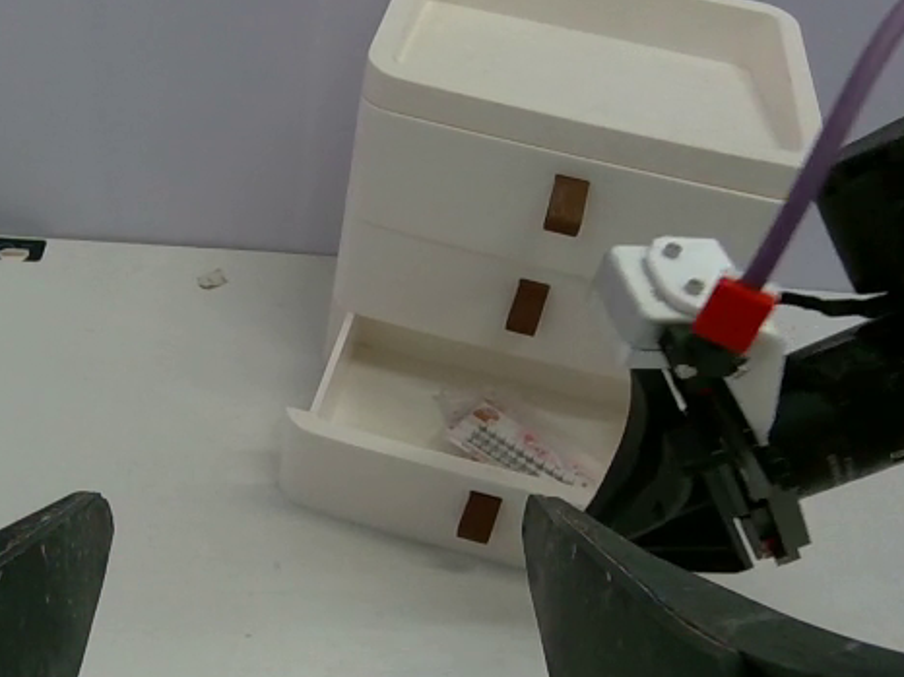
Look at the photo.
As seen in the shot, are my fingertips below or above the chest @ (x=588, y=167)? below
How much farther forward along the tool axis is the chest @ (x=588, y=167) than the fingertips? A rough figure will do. about 0.31 meters
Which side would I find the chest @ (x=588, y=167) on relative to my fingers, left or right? right
